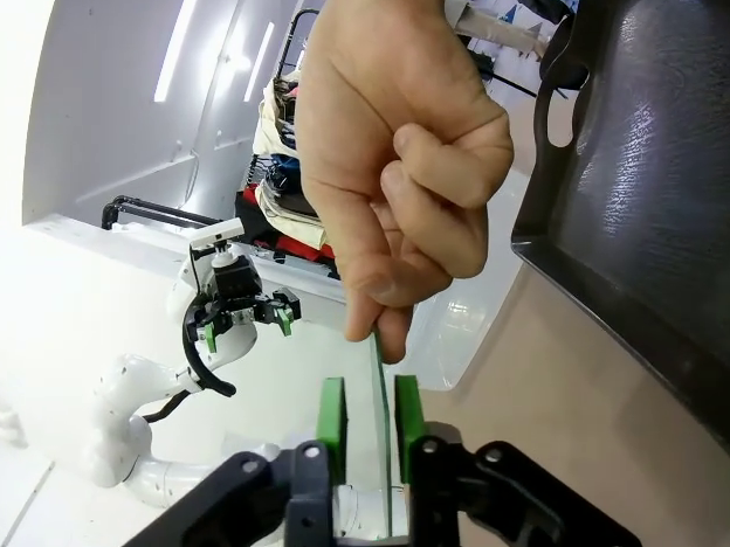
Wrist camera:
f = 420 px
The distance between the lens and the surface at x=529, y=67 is 255.1 cm.
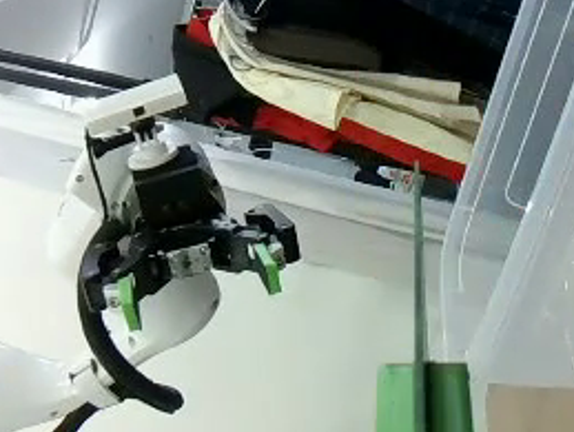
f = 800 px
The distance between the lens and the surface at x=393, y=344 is 186.7 cm.
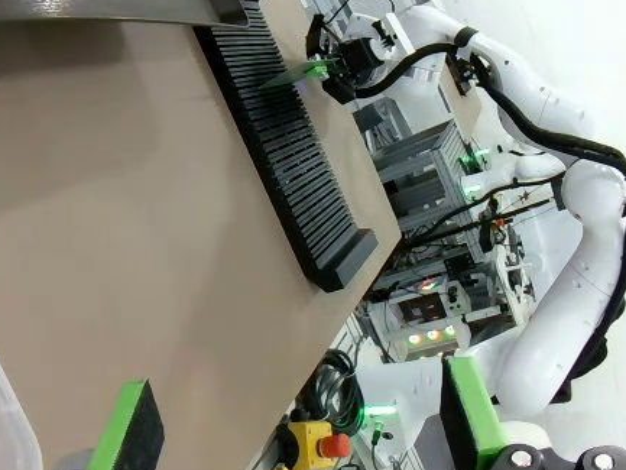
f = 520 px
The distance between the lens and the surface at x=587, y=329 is 80.0 cm.
